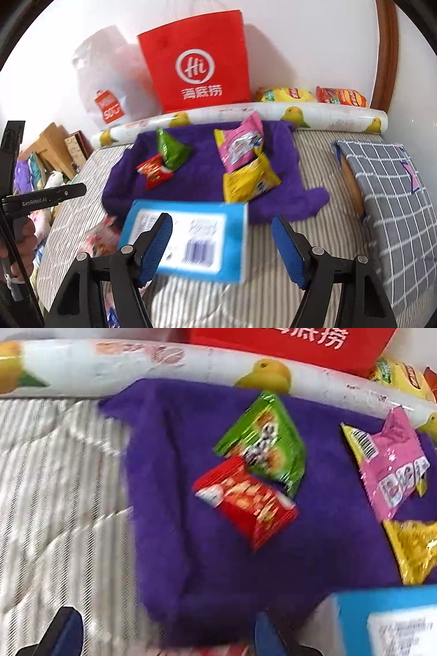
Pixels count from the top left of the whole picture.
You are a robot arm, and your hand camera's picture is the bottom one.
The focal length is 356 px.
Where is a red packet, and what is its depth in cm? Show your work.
Pixel: (245, 501)
Edges: (212, 468), (278, 532)
Apparent size = sqrt((278 - 212)^2 + (532 - 468)^2) = 92 px
Real size: about 6.8 cm
Distance = focal length * real size / apparent size = 356 * 6.8 / 92 = 26.3 cm
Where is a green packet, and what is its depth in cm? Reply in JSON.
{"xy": [265, 444], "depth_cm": 26.4}
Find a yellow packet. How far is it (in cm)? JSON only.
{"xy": [427, 541], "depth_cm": 24.8}
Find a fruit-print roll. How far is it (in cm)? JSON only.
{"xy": [60, 366], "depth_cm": 27.2}
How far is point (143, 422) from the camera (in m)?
0.253
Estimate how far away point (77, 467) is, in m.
0.275
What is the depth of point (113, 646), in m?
0.206
